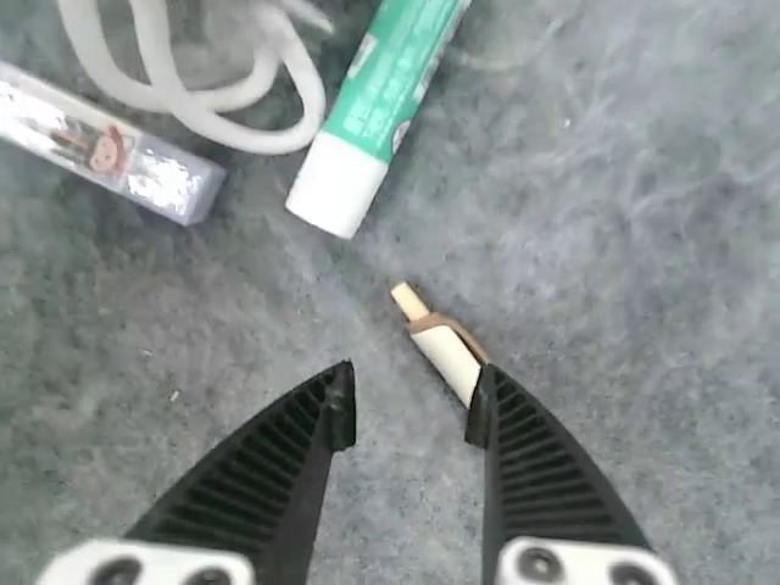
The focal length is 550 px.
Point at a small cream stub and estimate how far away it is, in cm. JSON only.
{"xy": [438, 340], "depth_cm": 15.4}
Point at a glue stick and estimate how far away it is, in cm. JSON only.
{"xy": [372, 110], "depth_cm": 13.4}
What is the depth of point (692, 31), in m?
0.151
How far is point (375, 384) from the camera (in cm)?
16.2
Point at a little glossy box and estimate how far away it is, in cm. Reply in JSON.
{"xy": [111, 146], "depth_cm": 13.9}
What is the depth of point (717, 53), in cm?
15.2
